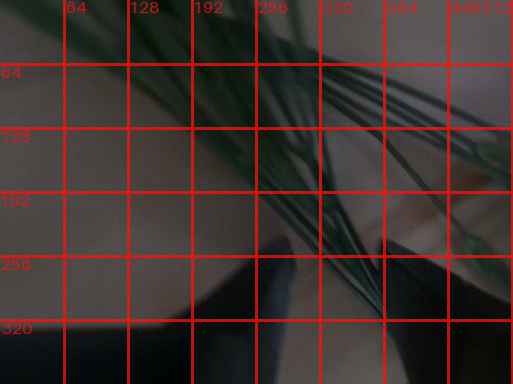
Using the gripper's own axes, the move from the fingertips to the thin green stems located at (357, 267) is 0.6 centimeters to the right, 0.2 centimeters down and 0.6 centimeters back.
